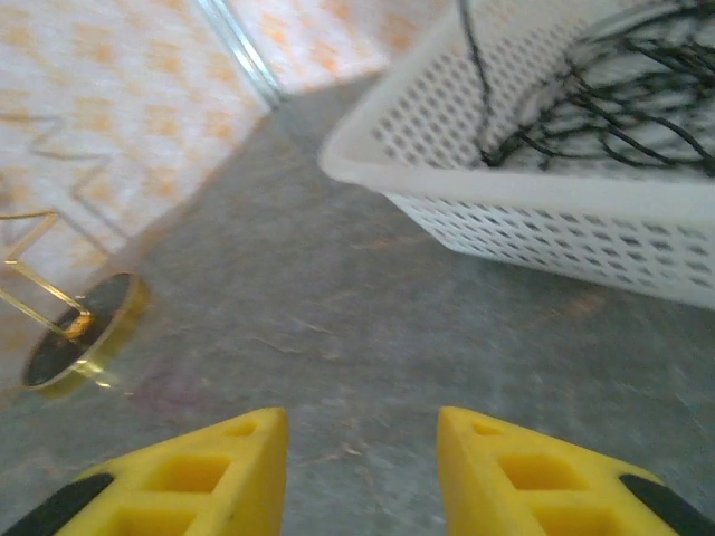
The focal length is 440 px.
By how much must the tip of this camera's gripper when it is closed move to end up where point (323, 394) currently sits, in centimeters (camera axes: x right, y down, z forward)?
(-2.5, 4.7, 18.2)

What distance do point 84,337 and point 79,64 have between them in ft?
1.227

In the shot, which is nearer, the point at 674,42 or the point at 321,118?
the point at 674,42

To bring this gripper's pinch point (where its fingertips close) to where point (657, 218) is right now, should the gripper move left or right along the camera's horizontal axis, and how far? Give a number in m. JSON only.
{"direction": "right", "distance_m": 0.083}

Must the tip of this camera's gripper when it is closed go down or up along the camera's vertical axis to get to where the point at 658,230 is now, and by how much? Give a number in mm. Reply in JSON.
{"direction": "up", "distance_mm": 47}

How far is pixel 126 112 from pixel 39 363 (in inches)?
14.28

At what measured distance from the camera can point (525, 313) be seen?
244mm

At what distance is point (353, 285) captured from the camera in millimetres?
332

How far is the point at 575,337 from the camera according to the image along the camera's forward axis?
0.723 feet

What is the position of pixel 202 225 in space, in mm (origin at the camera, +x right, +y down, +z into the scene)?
(-203, -50, 555)

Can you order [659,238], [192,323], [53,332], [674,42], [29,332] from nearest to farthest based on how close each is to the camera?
[659,238] → [674,42] → [192,323] → [53,332] → [29,332]

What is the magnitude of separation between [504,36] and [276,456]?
13.72 inches

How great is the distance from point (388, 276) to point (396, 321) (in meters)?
0.043

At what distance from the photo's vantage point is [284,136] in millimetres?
623

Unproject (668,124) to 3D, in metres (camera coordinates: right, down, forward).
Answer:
(0.180, -0.082, 0.254)

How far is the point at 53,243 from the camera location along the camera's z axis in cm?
57.5

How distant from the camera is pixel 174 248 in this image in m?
0.550

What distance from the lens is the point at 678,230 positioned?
144 millimetres

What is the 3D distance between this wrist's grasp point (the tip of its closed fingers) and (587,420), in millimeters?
145

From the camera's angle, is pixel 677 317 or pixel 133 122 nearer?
pixel 677 317

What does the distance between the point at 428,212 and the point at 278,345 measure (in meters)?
0.156

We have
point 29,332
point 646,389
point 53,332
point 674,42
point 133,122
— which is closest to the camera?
point 646,389

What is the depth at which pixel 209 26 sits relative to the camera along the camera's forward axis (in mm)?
697

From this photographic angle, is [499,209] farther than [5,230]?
No

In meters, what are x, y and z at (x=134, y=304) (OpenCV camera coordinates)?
(-0.246, 0.043, 0.469)

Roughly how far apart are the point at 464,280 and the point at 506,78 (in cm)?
16.8

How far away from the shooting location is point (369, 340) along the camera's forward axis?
0.288m
